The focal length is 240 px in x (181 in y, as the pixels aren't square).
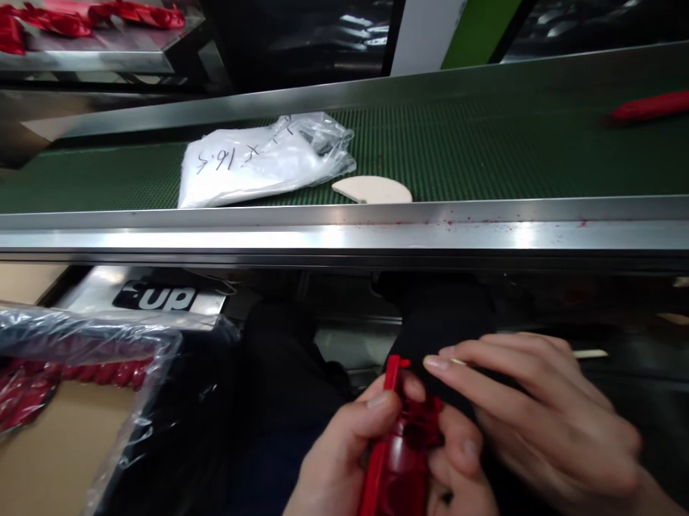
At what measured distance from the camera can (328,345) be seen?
1.145m

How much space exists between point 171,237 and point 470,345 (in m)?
0.314

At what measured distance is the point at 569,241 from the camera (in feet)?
0.734

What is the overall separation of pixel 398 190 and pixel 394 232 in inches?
2.64

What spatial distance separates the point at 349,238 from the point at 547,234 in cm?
17.9

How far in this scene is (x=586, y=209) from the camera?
230 mm

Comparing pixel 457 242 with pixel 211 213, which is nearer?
pixel 457 242

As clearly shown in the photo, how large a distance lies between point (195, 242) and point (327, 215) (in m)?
0.155

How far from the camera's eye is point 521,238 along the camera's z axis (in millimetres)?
228

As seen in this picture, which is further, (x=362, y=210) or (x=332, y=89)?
(x=332, y=89)

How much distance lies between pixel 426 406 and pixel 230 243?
0.249m

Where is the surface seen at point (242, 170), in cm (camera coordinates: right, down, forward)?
(-12.7, -14.5, 29.0)

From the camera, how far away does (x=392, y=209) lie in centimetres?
24.9

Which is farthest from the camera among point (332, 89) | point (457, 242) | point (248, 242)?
point (332, 89)

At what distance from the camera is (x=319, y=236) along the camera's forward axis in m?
0.253

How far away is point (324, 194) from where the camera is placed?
293mm

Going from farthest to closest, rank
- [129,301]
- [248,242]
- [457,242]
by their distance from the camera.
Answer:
[129,301] → [248,242] → [457,242]

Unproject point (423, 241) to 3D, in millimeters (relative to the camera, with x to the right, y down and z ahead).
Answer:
(76, -21, 240)

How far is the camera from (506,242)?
22.9cm

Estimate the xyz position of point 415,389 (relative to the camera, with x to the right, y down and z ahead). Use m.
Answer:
(0.040, 0.101, 0.143)

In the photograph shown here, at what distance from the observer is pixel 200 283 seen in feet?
1.674

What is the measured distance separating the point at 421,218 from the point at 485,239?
0.208 ft

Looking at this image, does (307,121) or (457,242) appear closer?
(457,242)
